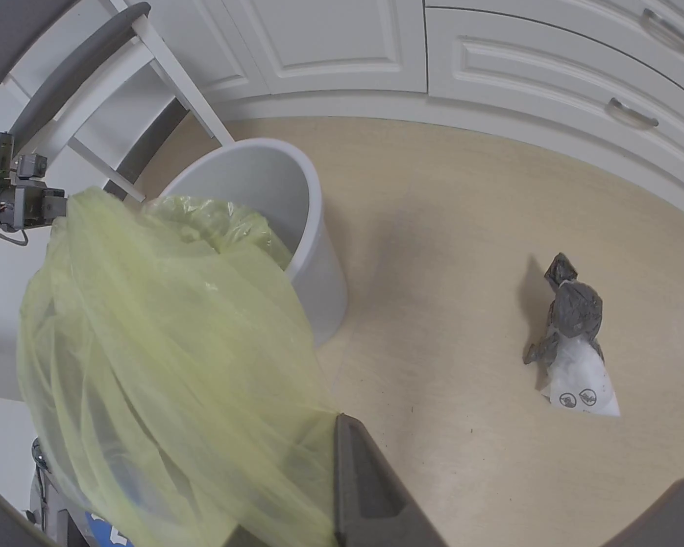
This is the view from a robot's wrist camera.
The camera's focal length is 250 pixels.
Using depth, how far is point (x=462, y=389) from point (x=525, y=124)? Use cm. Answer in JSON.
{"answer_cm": 52.4}
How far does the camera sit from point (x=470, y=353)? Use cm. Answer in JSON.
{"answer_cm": 33.7}
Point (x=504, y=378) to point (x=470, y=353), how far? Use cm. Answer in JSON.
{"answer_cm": 6.3}
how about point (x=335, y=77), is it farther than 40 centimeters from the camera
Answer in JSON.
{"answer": true}
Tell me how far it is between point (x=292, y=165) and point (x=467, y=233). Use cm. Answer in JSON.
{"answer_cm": 31.8}
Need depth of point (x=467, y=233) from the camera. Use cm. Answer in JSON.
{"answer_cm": 41.1}
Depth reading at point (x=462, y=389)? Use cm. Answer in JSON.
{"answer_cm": 32.0}
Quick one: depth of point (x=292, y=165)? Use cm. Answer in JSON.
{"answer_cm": 23.5}
